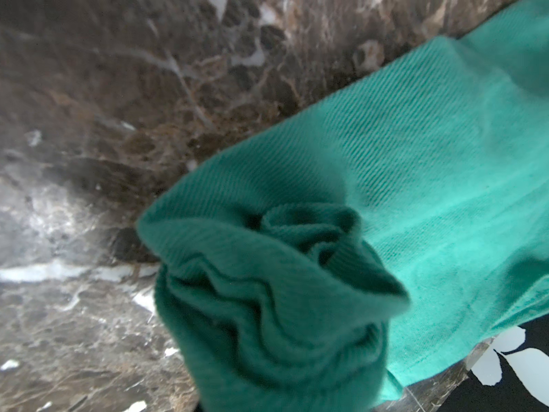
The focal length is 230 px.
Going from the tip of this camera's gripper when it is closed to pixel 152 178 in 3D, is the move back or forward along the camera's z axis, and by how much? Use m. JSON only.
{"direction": "back", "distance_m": 0.020}

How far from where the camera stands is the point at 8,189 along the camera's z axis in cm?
6.1

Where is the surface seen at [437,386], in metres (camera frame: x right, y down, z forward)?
(0.290, 0.300, 0.421)

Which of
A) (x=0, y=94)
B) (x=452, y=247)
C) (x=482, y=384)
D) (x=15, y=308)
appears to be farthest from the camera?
(x=482, y=384)

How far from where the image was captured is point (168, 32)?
6.3cm

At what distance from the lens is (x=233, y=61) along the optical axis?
72 mm

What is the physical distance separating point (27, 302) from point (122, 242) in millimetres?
34

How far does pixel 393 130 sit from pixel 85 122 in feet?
0.35

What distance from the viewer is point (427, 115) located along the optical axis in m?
0.10

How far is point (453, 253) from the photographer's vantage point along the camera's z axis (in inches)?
6.01

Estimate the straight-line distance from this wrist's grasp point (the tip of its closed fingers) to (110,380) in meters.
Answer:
0.08

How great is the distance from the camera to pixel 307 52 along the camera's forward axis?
8.1cm

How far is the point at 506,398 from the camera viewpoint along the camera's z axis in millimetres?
481

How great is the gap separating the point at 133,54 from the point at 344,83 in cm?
7.4

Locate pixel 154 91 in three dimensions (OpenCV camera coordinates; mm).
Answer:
(-35, -32, 67)

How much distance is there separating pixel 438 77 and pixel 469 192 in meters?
0.05

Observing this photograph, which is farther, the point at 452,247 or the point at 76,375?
the point at 452,247

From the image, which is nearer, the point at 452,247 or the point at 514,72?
the point at 514,72

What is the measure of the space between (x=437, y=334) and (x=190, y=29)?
9.00 inches

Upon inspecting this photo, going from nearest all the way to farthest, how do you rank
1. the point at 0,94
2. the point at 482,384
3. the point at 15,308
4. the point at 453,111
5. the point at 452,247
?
the point at 0,94 < the point at 15,308 < the point at 453,111 < the point at 452,247 < the point at 482,384

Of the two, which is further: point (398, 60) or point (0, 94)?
point (398, 60)

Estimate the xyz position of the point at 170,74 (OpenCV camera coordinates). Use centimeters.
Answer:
(-3.1, -3.6, 6.7)

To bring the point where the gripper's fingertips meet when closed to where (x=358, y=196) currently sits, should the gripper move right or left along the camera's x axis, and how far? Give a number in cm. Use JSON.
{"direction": "right", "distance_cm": 3.8}

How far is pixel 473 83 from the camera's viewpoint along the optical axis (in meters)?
0.10

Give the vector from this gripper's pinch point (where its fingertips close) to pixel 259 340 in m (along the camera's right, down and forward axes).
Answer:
(-0.003, -0.012, -0.029)

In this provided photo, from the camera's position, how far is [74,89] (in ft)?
0.19

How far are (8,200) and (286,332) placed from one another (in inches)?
3.31
